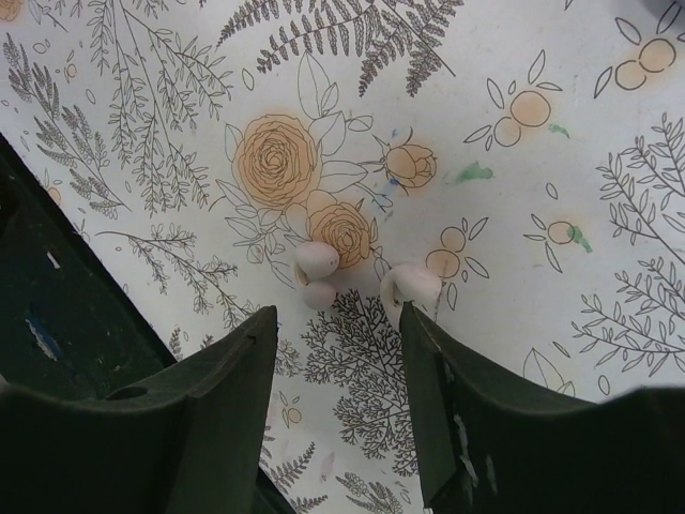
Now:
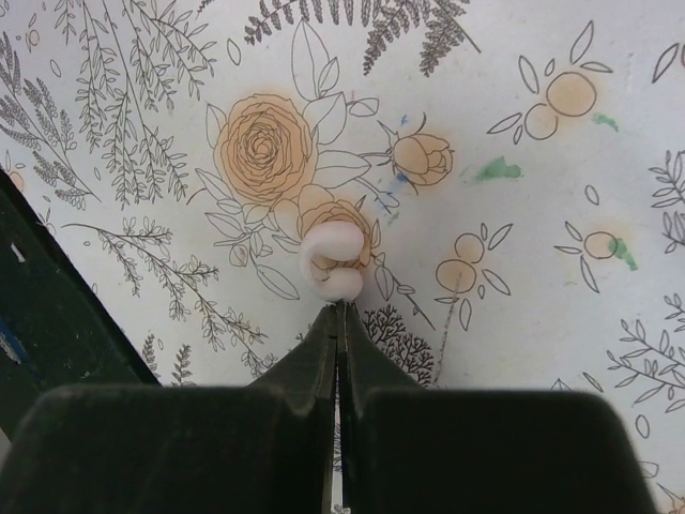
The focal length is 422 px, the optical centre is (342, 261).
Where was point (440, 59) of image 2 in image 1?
[422, 82]
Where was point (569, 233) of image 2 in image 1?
[535, 224]
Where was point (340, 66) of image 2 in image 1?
[339, 90]
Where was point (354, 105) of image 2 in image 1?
[352, 122]
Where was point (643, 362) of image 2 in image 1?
[601, 330]
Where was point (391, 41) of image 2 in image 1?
[381, 68]
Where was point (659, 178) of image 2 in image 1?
[605, 175]
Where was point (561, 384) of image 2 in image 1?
[535, 353]
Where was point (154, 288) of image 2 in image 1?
[180, 286]
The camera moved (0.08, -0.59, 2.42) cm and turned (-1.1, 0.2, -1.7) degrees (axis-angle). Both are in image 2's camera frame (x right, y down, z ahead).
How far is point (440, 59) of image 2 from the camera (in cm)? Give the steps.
In image 1: (422, 82)
Lens distortion: small
With the camera's turn undone = (422, 82) rotated by (1.1, -0.2, 1.7) degrees = (427, 75)
Shift in y = 75 - 59 = 16 px
Pixels from centre = 75 - 261 = -186 px
Depth = (focal length * move down - pixels from centre * move ahead) / shift = (422 * (-0.59) - (-186) * 2.42) / 16 = (-248.98 - (-450.12)) / 16 = 201.14 / 16 = 12.6 cm
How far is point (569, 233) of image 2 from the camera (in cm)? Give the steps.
In image 1: (535, 224)
Lens distortion: small
With the camera's turn undone = (535, 224) rotated by (1.1, -0.2, 1.7) degrees = (535, 222)
Shift in x = 535 - 569 = -34 px
Pixels from centre = 535 - 342 = 193 px
Depth = (focal length * move right - pixels from centre * move ahead) / shift = (422 * 0.08 - 193 * 2.42) / (-34) = (33.76 - 467.06) / (-34) = -433.3 / (-34) = 12.7 cm
